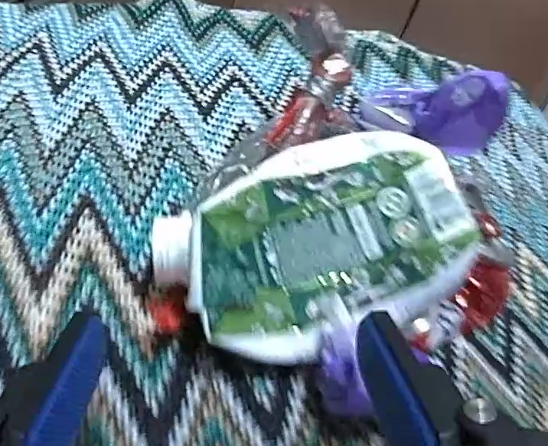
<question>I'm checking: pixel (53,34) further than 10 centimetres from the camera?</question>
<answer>yes</answer>
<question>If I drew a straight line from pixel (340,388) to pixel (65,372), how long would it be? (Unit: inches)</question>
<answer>3.8 inches</answer>
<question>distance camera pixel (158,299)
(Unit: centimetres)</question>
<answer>17.5 centimetres</answer>
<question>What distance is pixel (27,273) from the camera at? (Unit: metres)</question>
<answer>0.165 metres</answer>
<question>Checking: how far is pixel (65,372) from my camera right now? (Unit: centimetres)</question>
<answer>8.7 centimetres</answer>
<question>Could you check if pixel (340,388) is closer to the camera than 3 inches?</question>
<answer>no</answer>
